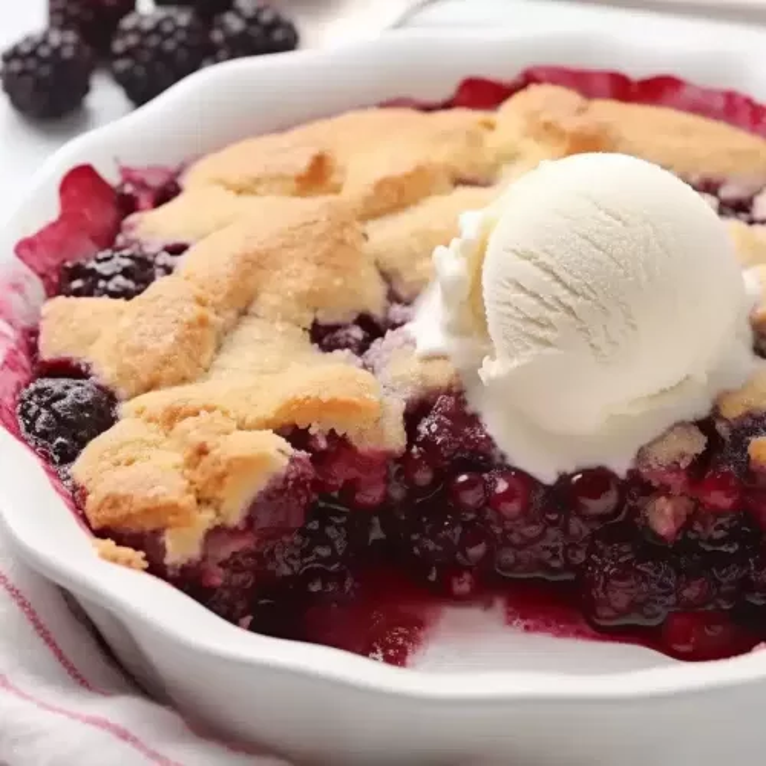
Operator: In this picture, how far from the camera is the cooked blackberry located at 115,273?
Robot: Around 42.0 centimeters.
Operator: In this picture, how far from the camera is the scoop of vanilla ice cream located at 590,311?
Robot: Around 38.1 centimeters.
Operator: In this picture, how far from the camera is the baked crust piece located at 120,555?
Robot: Around 36.4 centimeters.
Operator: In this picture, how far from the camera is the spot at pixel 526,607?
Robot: Around 40.1 centimeters.
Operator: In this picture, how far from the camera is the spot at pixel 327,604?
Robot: Around 40.0 centimeters.
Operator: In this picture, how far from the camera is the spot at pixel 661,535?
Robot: Around 39.3 centimeters.
